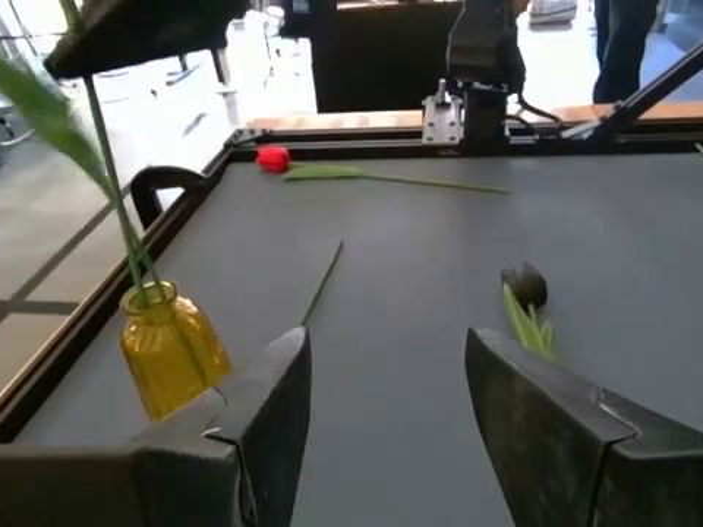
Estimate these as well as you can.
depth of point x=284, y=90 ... 357.0 centimeters.
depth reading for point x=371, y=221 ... 53.5 centimeters.
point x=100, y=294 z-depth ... 44.8 centimeters.
